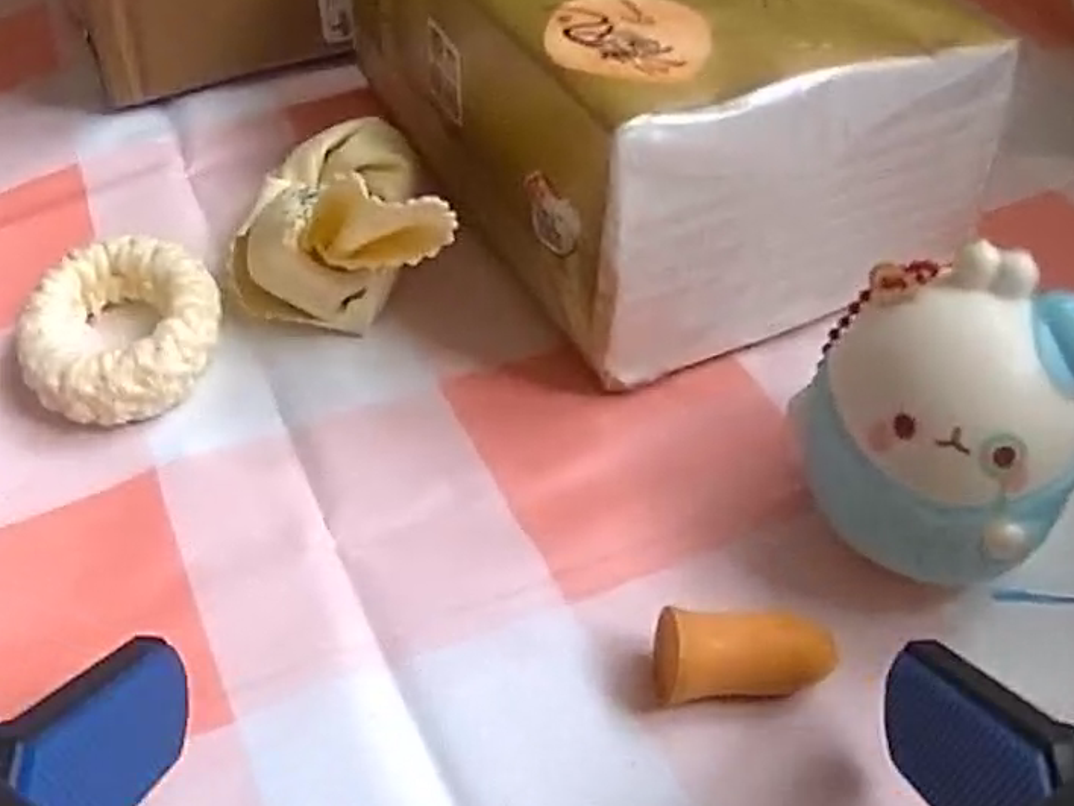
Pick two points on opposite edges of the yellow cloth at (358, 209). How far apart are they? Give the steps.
Physical size ≈ 4.6 cm
Endpoints: (257, 316), (413, 152)
Size in the image = √((413 - 257)² + (316 - 152)²) = 226 px
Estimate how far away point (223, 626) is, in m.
0.175
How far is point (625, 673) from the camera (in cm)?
16.9
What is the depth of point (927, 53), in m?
0.194
